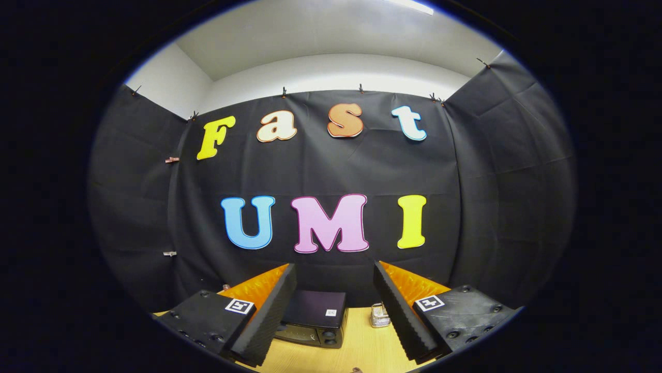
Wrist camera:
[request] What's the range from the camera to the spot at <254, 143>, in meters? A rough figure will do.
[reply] The spot at <254, 143> sits 0.85 meters from the camera.
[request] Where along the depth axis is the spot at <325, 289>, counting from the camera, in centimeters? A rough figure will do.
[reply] In camera coordinates, the spot at <325, 289> has a depth of 74 centimeters.
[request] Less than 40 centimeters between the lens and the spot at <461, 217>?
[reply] no
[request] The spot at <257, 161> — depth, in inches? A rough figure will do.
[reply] The distance between the lens and the spot at <257, 161> is 33 inches.
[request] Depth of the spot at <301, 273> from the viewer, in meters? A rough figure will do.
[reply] The z-distance from the camera to the spot at <301, 273> is 0.75 meters.
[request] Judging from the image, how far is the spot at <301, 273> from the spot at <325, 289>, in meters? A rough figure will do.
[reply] The spot at <301, 273> and the spot at <325, 289> are 0.16 meters apart.
